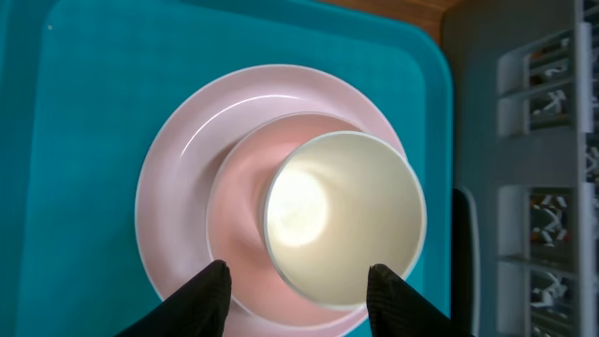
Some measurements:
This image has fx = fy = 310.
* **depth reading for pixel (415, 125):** 255 millimeters
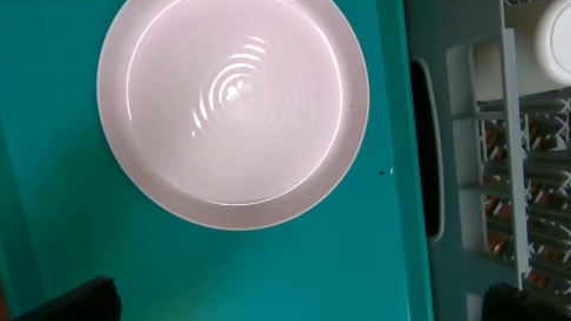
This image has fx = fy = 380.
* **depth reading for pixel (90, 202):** 259 millimeters
